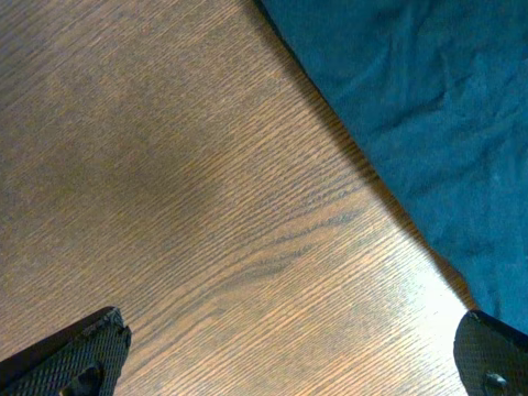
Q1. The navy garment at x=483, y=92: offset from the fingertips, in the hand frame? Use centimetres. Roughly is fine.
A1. 10 to the right / 4 up / 12 forward

